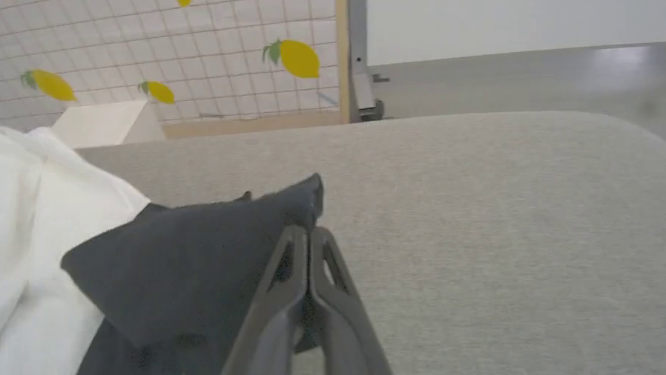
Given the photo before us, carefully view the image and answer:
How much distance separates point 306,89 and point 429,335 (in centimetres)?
70.5

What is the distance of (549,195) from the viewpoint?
277 millimetres

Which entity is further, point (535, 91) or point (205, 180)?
point (535, 91)

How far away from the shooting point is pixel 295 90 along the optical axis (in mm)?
825

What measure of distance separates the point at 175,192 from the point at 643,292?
0.323 m

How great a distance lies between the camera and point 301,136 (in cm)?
34.7

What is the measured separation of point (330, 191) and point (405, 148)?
83 mm

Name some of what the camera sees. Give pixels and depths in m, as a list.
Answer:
- lemon-patterned wall [115, 10]: 0.685 m

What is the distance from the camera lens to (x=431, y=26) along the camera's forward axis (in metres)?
0.923

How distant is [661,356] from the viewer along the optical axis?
200 mm

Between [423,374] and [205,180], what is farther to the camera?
[205,180]

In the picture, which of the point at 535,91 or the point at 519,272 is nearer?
the point at 519,272

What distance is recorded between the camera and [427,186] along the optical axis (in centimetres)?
28.3

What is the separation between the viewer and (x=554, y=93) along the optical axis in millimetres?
1004

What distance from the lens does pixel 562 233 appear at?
9.88 inches

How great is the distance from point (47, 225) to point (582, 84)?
47.65 inches

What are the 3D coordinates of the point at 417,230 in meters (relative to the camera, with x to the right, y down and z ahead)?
(0.056, 0.029, 0.249)

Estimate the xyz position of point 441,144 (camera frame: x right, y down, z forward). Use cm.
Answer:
(9.2, -3.6, 32.4)
